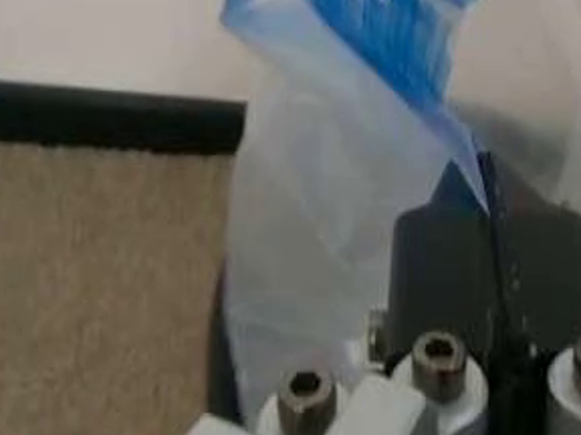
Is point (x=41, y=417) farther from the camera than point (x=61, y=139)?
no
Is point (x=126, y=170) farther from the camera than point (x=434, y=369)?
yes
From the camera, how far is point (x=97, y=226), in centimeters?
roughly 57.5cm
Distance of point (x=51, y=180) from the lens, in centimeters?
roughly 58.8cm
